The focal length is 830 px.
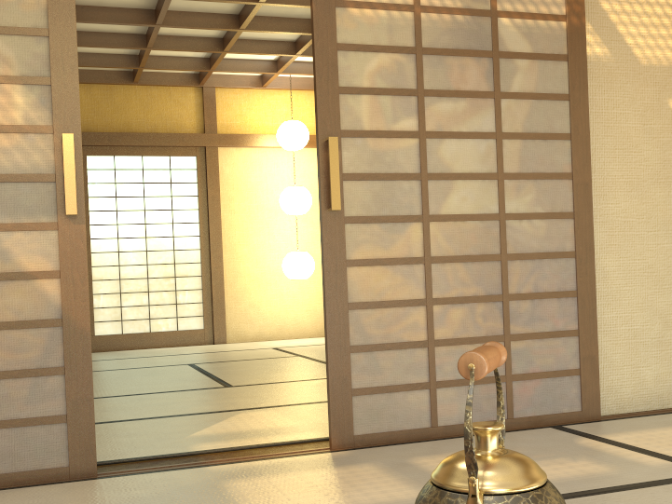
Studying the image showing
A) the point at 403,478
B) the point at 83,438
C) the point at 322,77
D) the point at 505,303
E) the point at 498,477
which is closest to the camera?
the point at 498,477

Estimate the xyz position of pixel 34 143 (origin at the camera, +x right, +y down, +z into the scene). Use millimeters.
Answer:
(-1117, -400, 3076)

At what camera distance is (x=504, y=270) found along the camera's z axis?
3.69 metres

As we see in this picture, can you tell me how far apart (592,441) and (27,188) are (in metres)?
2.42

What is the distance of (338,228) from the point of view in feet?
11.3

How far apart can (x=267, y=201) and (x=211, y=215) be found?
696 millimetres

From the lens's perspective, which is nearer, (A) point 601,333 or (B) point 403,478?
(B) point 403,478

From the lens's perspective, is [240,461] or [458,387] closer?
[240,461]

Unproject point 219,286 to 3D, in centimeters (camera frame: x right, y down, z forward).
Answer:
(-131, 39, 928)

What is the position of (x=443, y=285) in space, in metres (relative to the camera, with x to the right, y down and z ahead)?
(0.47, 0.15, 3.59)

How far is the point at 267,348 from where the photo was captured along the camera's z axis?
8335 millimetres

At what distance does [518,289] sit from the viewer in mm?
3712

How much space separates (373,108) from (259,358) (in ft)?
14.0

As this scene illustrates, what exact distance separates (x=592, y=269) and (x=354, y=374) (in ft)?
4.10

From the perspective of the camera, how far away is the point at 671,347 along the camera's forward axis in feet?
13.4

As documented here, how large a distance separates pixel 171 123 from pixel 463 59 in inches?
240

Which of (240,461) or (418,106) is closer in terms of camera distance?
(240,461)

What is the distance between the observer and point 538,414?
3721 millimetres

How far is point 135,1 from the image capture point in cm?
685

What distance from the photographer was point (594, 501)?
248 cm

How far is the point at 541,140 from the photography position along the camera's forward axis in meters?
3.78

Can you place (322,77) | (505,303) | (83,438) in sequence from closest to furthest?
(83,438) < (322,77) < (505,303)

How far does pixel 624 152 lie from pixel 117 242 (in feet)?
20.5
